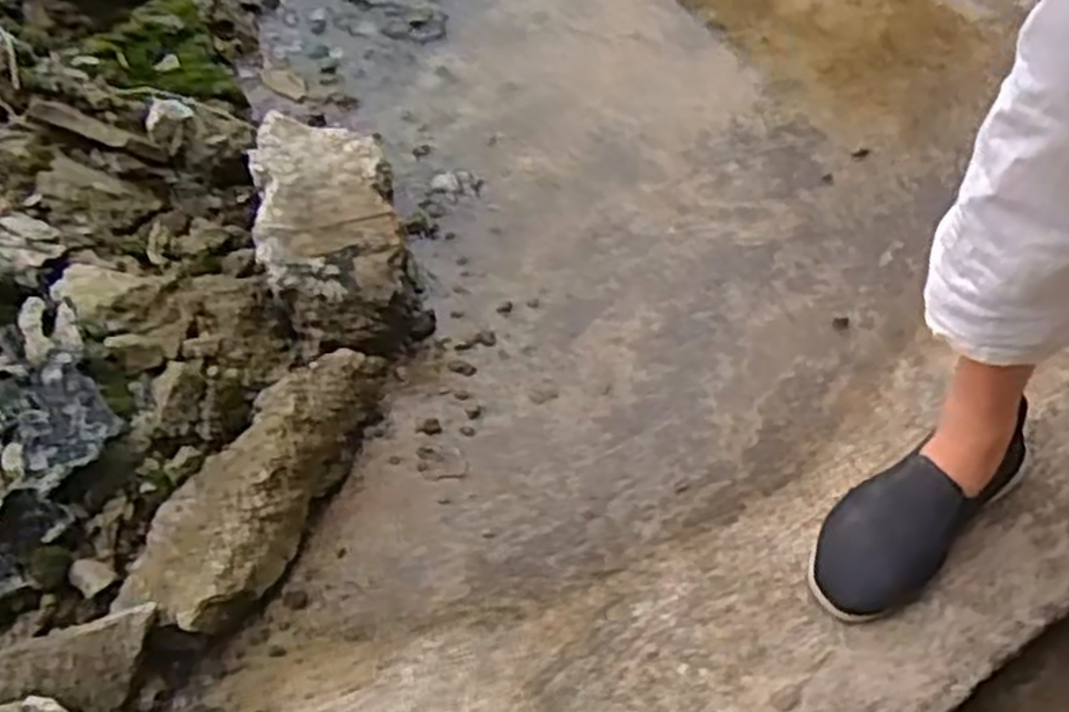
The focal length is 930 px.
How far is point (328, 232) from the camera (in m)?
0.883
